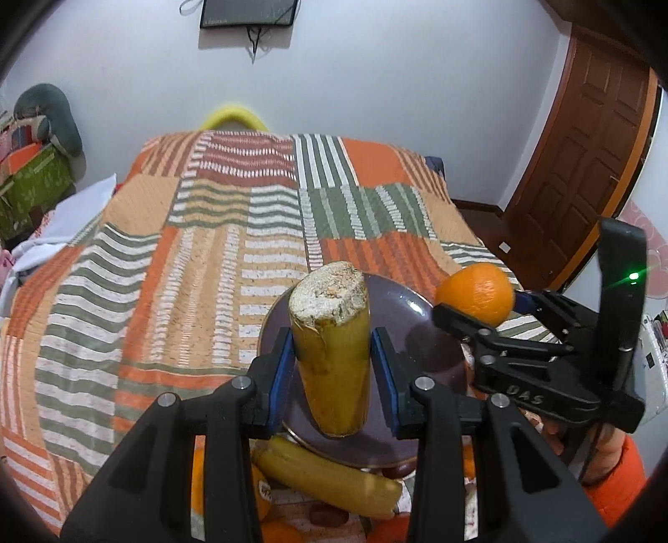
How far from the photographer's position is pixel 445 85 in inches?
42.43

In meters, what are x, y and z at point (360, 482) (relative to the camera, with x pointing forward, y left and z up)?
(0.125, -0.016, -0.140)

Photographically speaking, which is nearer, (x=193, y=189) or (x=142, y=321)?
(x=142, y=321)

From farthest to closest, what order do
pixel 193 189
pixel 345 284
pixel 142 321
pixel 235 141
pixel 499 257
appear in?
pixel 499 257 → pixel 235 141 → pixel 193 189 → pixel 142 321 → pixel 345 284

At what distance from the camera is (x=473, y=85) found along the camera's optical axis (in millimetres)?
1082

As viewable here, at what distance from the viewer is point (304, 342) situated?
4.01 inches

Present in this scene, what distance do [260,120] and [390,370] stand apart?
127.2 centimetres

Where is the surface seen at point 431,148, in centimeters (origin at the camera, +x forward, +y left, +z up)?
(138.7, -59.1, 74.4)

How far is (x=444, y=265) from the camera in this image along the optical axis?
1.143 feet

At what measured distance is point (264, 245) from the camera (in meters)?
0.306

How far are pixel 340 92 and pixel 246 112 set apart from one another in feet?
1.512

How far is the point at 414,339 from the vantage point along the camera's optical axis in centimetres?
24.4

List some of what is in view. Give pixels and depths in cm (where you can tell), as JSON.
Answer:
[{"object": "yellow-green banana", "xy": [334, 347], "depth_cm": 10.0}, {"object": "wooden door", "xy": [585, 167]}, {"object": "dark purple plate", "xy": [401, 318], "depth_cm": 25.7}, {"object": "striped quilt", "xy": [209, 251], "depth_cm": 27.7}]

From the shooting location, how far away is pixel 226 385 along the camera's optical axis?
0.073 m

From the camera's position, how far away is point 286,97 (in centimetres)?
99.6

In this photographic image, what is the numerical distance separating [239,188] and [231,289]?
199 millimetres

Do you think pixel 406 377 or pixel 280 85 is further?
pixel 280 85

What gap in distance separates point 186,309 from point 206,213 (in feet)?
0.509
